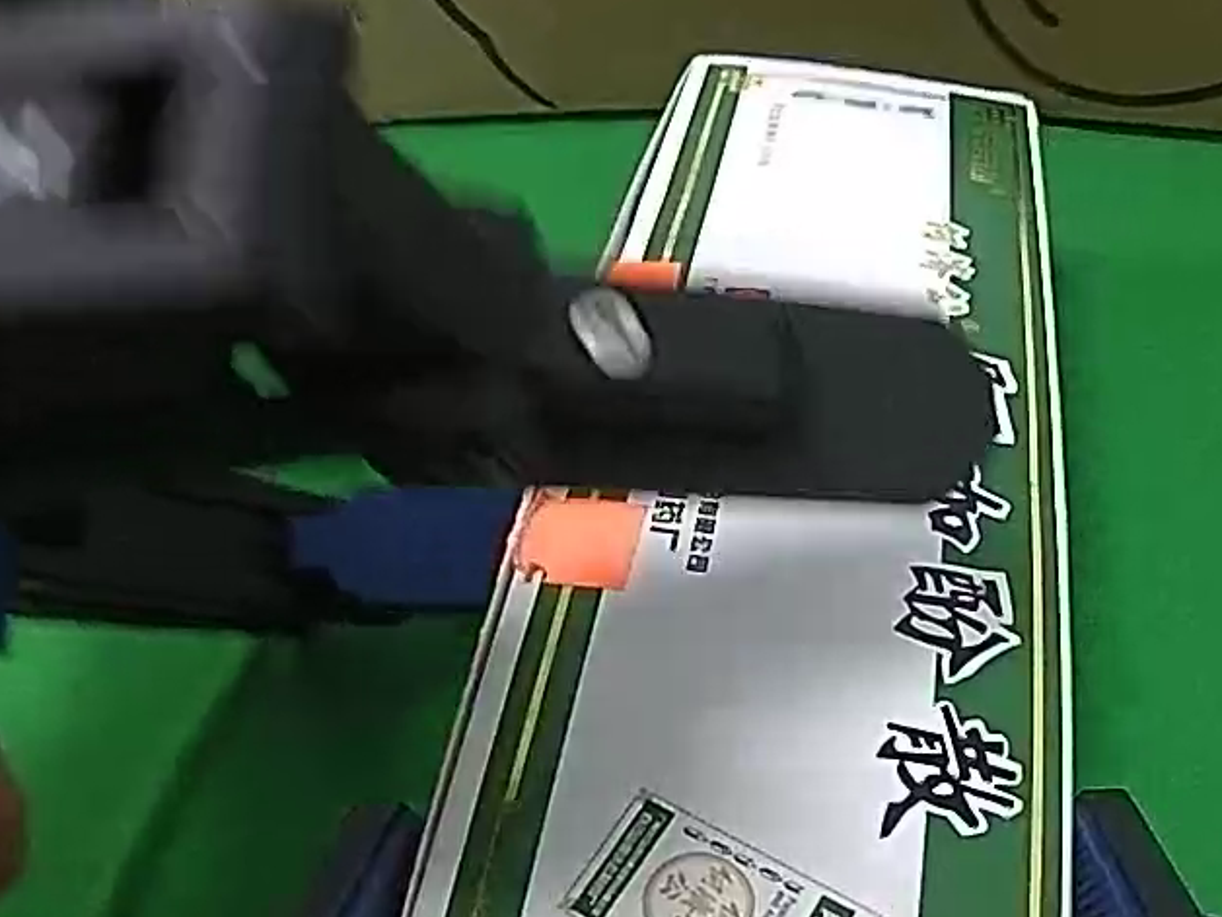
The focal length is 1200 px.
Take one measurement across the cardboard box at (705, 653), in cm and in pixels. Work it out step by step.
Real size: about 6.1 cm
Edge pixels: (487, 622), (1067, 705)
Apparent size = sqrt((1067 - 487)^2 + (705 - 622)^2) = 586 px
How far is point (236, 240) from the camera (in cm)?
6.1
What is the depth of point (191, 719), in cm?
20.0
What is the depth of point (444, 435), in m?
0.092
